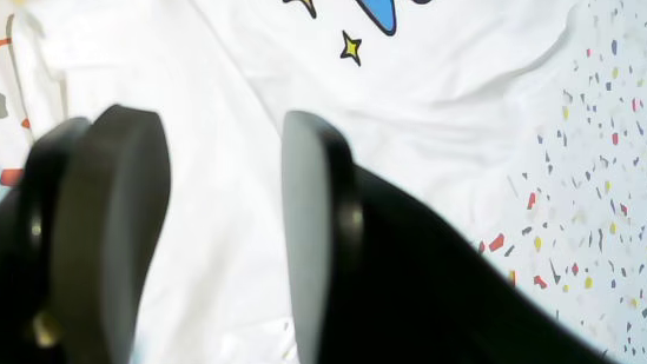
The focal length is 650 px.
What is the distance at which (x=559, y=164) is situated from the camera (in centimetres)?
55.7

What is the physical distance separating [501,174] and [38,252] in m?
0.446

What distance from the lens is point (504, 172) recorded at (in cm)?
49.9

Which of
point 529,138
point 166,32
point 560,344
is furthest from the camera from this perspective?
point 529,138

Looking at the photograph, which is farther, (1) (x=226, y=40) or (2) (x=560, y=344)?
(1) (x=226, y=40)

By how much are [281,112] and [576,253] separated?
0.334 m

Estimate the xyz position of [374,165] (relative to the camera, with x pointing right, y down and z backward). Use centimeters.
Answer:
(2.8, -1.0, -39.5)

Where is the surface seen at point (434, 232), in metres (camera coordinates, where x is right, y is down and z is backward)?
(0.014, 0.006, -0.088)

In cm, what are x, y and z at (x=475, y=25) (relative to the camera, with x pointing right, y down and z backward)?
(10.3, -11.0, -47.8)

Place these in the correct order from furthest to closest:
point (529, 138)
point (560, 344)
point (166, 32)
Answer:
point (529, 138), point (166, 32), point (560, 344)

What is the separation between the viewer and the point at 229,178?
1.034 ft

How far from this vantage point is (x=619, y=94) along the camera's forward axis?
64.1 cm

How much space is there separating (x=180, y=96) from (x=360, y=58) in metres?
0.133

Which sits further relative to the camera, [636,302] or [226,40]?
[636,302]

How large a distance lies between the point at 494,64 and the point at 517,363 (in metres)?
0.451

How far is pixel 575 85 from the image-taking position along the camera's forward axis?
0.583 metres

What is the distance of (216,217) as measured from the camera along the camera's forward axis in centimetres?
30.8

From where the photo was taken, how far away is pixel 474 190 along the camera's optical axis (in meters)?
0.470

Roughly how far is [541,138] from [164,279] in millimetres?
357

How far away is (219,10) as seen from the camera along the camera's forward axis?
0.315 meters

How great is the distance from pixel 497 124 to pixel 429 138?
0.271 ft

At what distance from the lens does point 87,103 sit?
0.258 metres

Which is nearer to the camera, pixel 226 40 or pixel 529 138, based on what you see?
pixel 226 40
